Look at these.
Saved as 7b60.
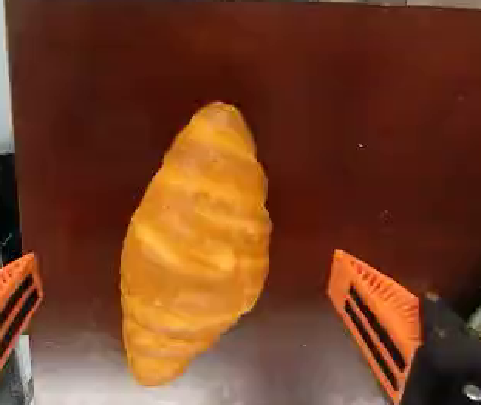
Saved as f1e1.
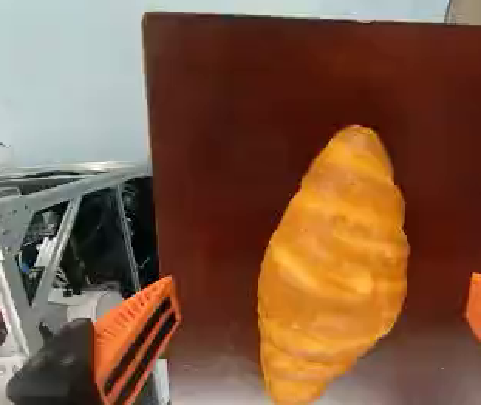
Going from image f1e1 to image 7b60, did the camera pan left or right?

right

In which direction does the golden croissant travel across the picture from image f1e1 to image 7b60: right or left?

left

